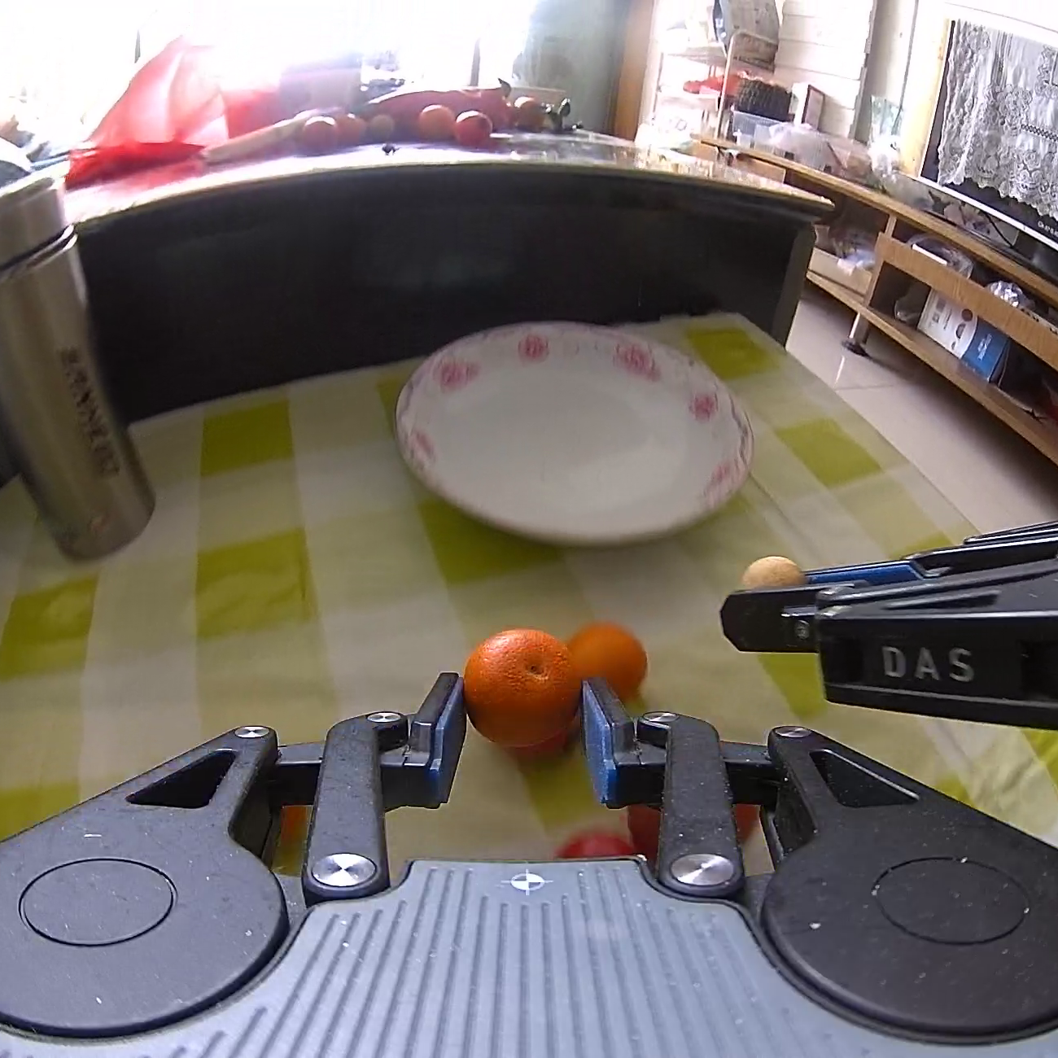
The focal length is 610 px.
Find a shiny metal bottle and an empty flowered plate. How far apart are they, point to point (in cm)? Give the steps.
Shiny metal bottle: pixel (45, 367), depth ≈ 18.5 cm
Empty flowered plate: pixel (574, 428), depth ≈ 33.1 cm
Gap across the image ≈ 22.6 cm
Depth gap = 33.1 - 18.5 = 14.6 cm
Straight-line distance = √(gap across the image² + depth gap²) = √(22.6² + 14.6²) = 26.9 cm
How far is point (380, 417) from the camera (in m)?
0.341
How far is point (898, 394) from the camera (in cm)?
111.8
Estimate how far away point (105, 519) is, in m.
0.247
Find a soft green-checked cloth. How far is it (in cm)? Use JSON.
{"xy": [252, 570], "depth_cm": 25.7}
